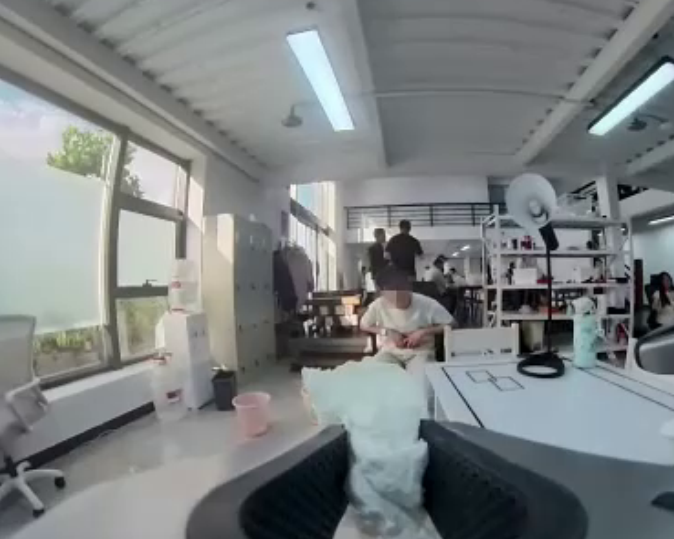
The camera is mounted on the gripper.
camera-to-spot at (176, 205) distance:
3.00 m
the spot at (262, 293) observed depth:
3.38 m
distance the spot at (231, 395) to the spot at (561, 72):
4.08 m
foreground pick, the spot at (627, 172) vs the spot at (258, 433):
the spot at (258, 433)
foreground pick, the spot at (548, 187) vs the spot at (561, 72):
the spot at (548, 187)
